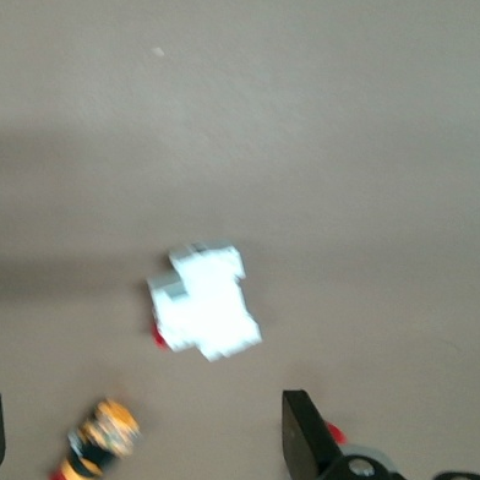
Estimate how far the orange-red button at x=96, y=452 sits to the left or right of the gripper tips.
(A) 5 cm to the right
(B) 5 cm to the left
B
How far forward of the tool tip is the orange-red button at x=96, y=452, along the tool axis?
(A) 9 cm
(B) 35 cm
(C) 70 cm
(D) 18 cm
D
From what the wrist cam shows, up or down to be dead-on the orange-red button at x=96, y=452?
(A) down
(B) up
A
